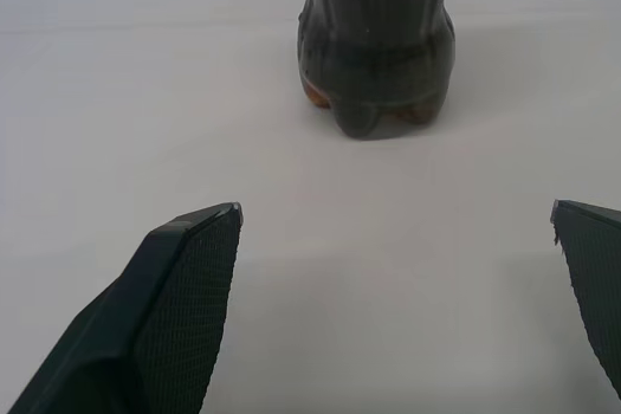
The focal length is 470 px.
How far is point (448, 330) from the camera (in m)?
0.124
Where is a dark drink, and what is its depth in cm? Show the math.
Location: (376, 32)
Edges: (301, 12), (448, 14)
Span in the image = √((448 - 301)² + (14 - 12)²) = 147 px
Physical span ≈ 5.3 cm
Depth = focal length × physical span / span in the image = 470 × 5.3 / 147 = 16.9 cm
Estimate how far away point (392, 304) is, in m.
0.130
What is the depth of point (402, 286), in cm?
13.4
